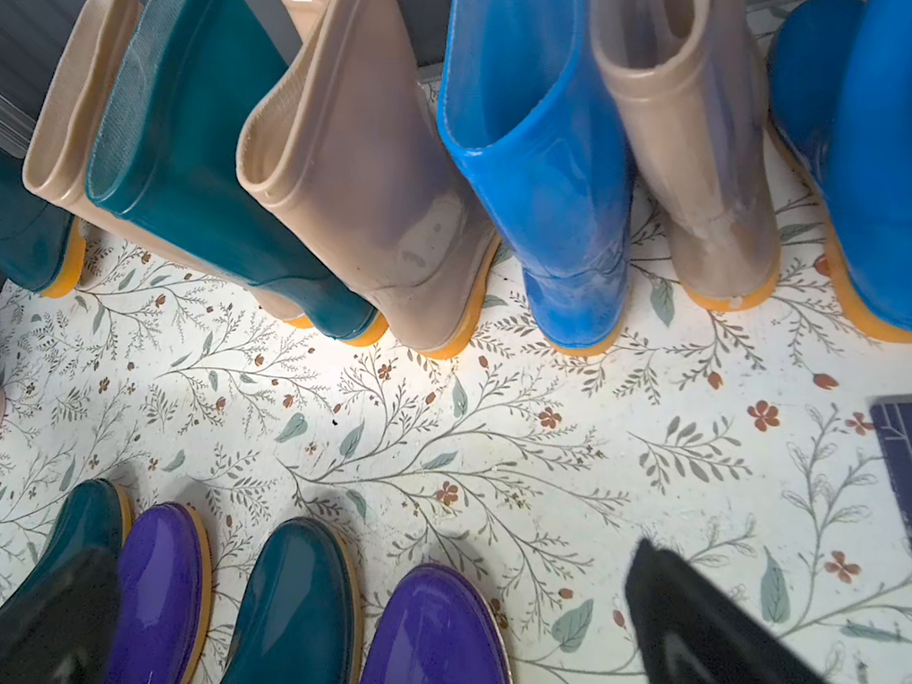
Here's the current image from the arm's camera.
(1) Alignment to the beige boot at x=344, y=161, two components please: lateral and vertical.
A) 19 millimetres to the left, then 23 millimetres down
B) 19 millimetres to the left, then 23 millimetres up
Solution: B
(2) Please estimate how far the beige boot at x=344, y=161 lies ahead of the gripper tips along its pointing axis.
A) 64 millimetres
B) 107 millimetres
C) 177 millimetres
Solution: C
